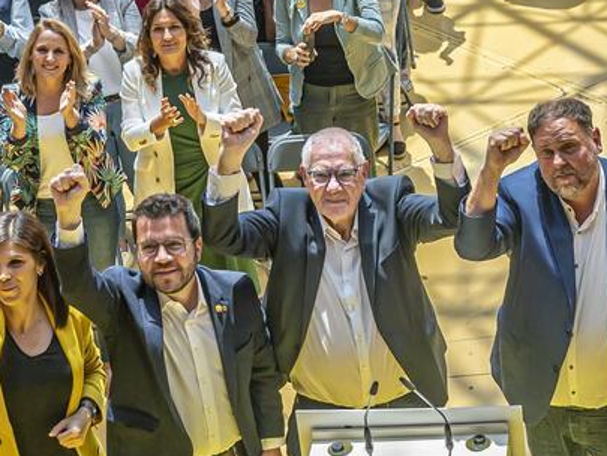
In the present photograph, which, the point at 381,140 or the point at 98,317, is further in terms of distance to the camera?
the point at 381,140

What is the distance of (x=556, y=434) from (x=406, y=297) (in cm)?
59

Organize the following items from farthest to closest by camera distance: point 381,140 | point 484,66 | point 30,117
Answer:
point 484,66
point 381,140
point 30,117

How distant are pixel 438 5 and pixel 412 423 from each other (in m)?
5.86

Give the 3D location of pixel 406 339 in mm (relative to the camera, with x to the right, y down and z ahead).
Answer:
(273, 294, 4385)

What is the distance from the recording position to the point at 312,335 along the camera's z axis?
4.40 metres

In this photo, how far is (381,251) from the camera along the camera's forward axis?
14.2 feet

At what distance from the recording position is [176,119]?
18.2 feet

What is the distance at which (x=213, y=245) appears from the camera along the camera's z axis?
443 cm

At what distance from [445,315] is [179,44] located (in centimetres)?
173

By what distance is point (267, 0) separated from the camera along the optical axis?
7.04 metres

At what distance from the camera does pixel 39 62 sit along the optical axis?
5.71m

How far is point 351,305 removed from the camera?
171 inches

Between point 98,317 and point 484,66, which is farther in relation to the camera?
point 484,66

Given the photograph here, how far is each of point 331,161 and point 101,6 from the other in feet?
8.53

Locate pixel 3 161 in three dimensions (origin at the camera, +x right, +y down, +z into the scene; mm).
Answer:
(-1031, -231, 5827)

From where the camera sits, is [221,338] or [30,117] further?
[30,117]

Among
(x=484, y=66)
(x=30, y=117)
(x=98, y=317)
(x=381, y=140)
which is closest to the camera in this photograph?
(x=98, y=317)

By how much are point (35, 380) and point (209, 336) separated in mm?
446

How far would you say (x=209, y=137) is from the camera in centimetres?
565

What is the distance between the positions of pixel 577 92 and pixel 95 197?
336 cm

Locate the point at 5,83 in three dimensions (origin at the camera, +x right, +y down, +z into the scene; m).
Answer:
(-1.17, -0.57, 6.66)

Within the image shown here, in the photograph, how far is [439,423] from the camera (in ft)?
12.4
